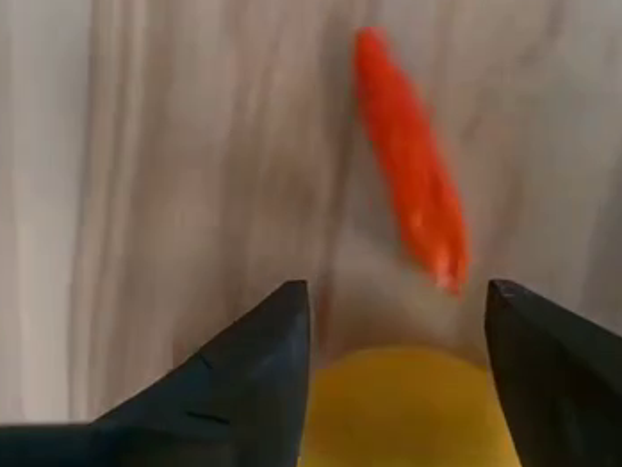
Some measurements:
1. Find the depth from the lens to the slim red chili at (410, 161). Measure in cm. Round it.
12
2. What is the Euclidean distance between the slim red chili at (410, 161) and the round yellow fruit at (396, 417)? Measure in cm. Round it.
5
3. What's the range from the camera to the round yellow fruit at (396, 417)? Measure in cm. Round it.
11
